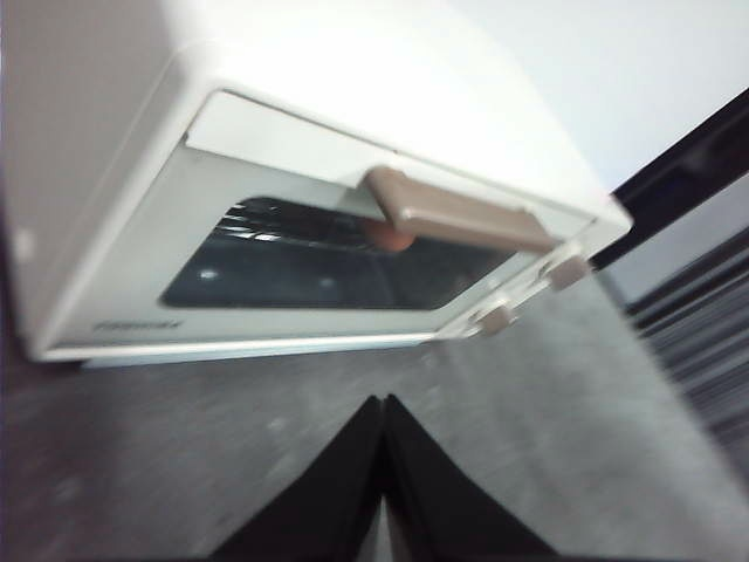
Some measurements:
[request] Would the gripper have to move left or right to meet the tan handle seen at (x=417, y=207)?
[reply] right
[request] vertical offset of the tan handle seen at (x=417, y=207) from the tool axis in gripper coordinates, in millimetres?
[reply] 24 up
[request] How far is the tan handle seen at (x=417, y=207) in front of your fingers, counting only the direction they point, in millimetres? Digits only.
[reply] 106
